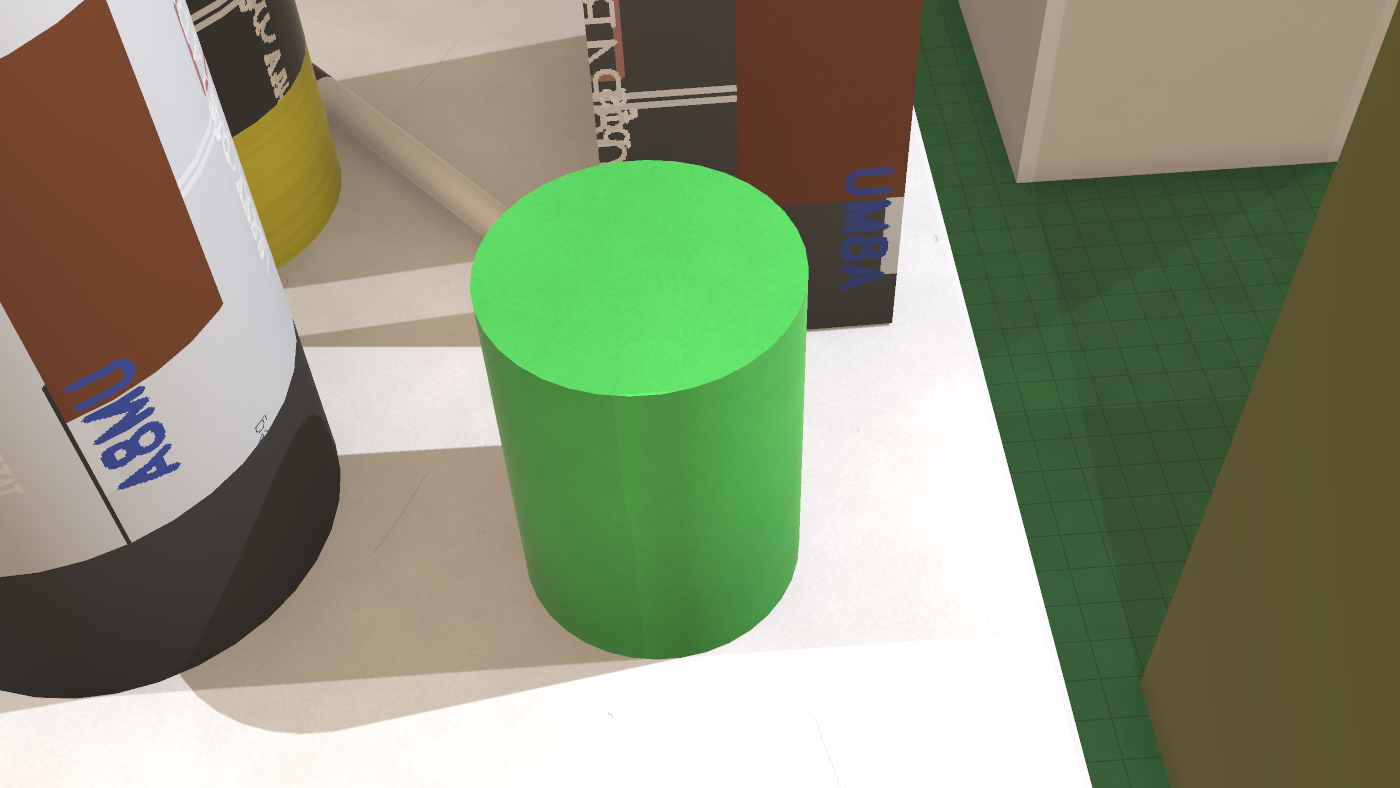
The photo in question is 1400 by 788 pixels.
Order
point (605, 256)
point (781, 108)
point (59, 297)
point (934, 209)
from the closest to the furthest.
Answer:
point (59, 297)
point (605, 256)
point (781, 108)
point (934, 209)

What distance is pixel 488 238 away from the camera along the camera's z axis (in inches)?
9.66

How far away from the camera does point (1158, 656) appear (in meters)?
1.09

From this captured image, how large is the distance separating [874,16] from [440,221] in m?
0.13

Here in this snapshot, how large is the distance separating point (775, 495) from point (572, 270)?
54 millimetres

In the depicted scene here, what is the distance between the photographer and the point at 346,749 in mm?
267

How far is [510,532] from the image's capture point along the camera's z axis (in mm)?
298

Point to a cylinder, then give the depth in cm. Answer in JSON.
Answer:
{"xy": [649, 399], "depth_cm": 22.2}

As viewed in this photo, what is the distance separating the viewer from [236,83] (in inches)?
12.42

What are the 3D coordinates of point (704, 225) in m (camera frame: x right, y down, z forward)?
(0.001, -0.028, 0.246)

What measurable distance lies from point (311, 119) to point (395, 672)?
0.14m

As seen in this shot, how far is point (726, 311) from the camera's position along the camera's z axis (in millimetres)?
232

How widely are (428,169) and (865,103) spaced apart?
124 mm

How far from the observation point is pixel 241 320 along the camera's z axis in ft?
0.82

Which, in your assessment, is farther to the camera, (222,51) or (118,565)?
(222,51)

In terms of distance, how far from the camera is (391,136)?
370mm

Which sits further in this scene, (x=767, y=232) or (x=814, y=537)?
(x=814, y=537)

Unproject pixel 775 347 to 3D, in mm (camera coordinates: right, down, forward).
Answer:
(12, -7, 229)
